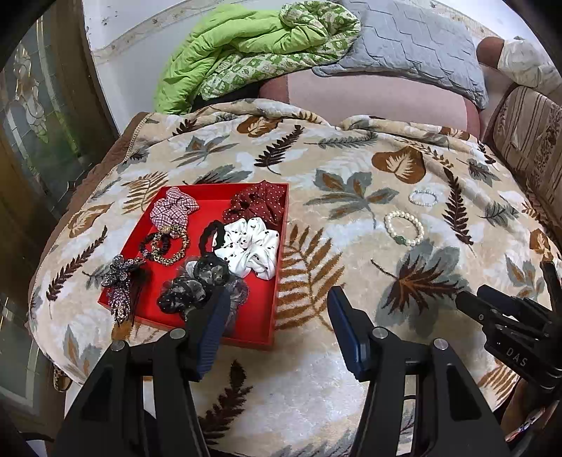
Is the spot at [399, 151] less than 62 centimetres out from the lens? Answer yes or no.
yes
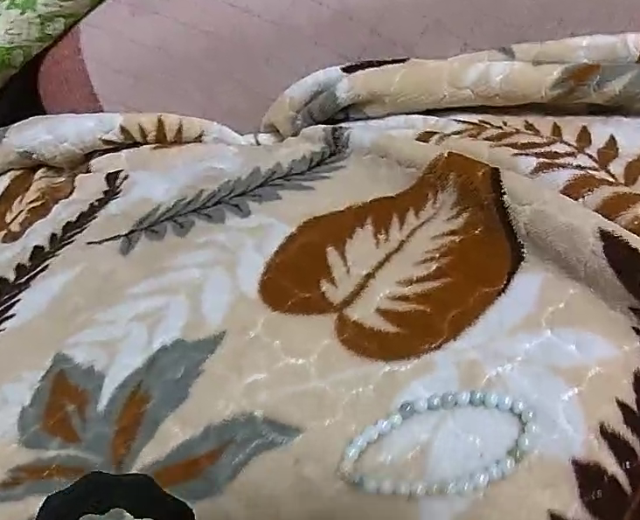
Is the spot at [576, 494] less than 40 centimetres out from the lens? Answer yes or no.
yes
